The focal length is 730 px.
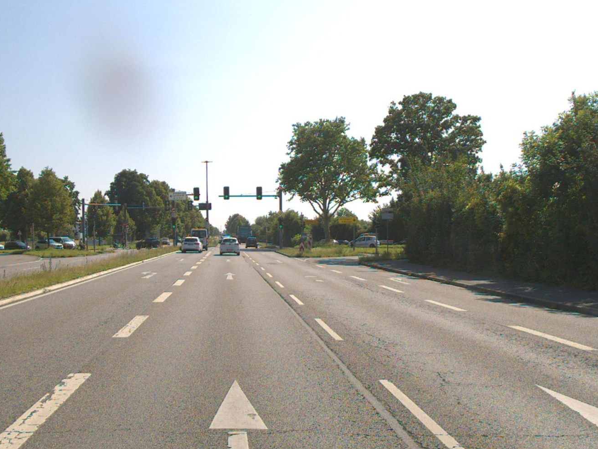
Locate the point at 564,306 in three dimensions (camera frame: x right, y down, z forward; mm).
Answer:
(6791, 1997, 19270)

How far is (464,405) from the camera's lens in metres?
6.97

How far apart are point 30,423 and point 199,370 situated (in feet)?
8.97

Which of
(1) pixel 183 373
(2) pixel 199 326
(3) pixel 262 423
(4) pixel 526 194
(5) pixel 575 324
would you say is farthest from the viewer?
(4) pixel 526 194

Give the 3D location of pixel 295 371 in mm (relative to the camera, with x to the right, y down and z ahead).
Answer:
(-44, 1624, 8483)

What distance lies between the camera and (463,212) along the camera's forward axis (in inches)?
1347

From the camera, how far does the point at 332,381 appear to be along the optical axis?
8037mm

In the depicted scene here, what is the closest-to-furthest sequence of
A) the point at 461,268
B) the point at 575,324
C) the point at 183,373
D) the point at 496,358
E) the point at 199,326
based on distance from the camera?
the point at 183,373 → the point at 496,358 → the point at 199,326 → the point at 575,324 → the point at 461,268

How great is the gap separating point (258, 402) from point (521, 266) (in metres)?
22.6

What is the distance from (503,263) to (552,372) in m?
22.0

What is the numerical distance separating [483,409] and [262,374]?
8.29 feet

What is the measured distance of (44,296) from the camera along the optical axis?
18056 millimetres

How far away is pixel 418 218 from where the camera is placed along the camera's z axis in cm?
4232

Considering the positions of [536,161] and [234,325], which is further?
[536,161]

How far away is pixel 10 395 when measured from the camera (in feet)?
22.8

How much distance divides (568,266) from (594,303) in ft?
22.4

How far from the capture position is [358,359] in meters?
9.44

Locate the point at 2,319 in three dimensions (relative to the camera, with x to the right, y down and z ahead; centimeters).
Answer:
(-546, 166, 1315)

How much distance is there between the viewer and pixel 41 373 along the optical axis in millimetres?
8090

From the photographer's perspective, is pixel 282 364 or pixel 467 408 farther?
pixel 282 364

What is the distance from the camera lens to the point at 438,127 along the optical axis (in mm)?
56671

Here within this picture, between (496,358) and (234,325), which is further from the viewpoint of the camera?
(234,325)

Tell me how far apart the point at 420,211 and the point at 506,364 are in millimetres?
33139
